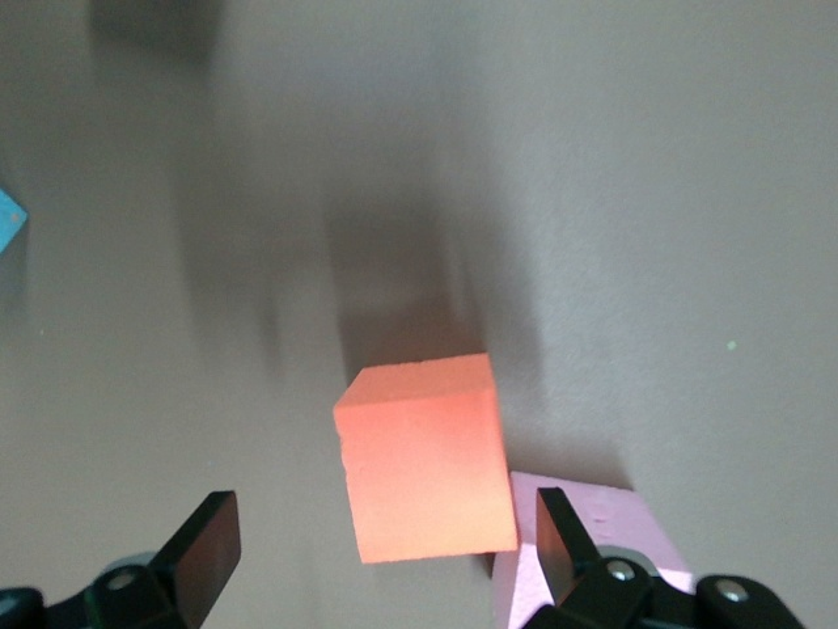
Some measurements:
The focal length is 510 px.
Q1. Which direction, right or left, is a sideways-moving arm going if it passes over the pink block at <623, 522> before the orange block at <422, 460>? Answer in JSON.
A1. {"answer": "left"}

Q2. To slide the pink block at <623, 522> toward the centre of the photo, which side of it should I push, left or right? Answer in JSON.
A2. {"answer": "right"}

